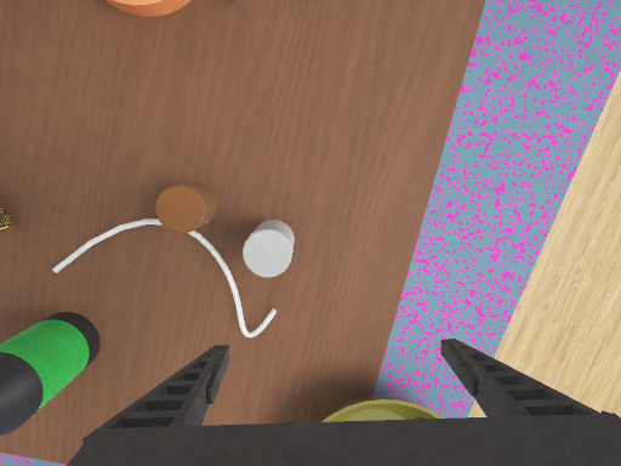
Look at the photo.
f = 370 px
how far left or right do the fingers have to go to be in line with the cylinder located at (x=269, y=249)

0.035 metres to the left.

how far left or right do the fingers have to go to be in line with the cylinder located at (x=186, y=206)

0.088 metres to the left.

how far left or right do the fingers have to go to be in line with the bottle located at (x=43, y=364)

0.175 metres to the left.

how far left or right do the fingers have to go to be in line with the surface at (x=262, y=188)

0.044 metres to the left.

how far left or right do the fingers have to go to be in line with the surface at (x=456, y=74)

0.092 metres to the right.

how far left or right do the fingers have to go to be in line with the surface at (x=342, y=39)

0.012 metres to the right.

